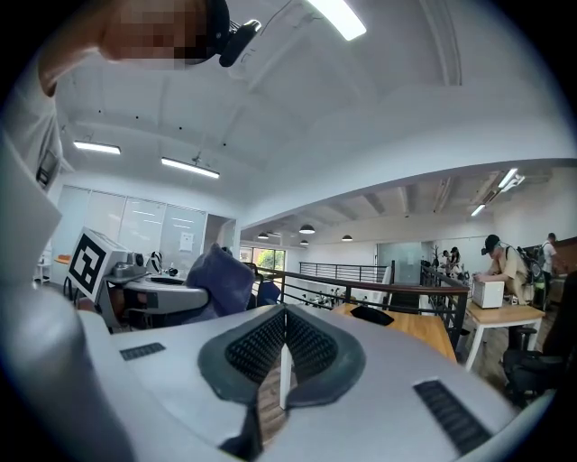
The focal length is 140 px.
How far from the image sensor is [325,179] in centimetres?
197.4

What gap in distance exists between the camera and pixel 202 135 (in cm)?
224.9

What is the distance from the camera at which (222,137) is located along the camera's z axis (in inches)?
94.23

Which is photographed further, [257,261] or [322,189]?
[257,261]

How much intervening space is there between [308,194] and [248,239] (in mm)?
5066

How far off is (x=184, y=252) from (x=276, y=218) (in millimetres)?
2502

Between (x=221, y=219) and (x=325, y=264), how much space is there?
19.213 feet

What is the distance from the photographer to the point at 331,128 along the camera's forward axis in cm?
198.4

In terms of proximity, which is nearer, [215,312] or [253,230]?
[215,312]

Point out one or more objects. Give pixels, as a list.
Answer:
- railing [361,289]

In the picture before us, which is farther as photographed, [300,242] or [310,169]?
[300,242]

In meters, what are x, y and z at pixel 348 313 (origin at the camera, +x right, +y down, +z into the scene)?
(0.549, 0.711, 1.102)

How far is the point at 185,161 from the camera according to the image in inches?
112.00

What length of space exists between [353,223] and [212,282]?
7.36 metres

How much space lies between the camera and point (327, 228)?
765.2cm

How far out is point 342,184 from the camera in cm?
174.5

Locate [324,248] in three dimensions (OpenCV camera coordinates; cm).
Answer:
(204.2, 69.7, 774.7)

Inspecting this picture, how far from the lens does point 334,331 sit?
0.06 m
